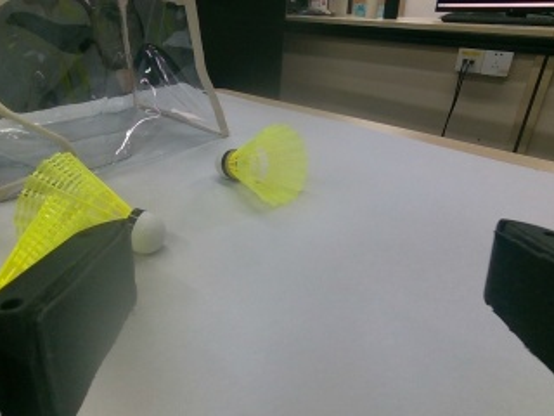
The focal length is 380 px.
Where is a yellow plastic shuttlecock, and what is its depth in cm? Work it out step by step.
Position in the image: (267, 163)
Edge pixels: (248, 186), (299, 136)
Size in the image = sqrt((299 - 248)^2 + (186 - 136)^2) = 71 px
Physical size ≈ 5.9 cm
Distance = focal length * physical size / size in the image = 380 * 5.9 / 71 = 31.6 cm
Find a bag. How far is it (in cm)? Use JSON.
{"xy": [109, 70], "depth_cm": 36.0}
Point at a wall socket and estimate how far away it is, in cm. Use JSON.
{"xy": [492, 61], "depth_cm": 126.3}
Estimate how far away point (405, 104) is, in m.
1.518
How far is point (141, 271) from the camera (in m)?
0.231
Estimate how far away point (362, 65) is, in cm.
158.0
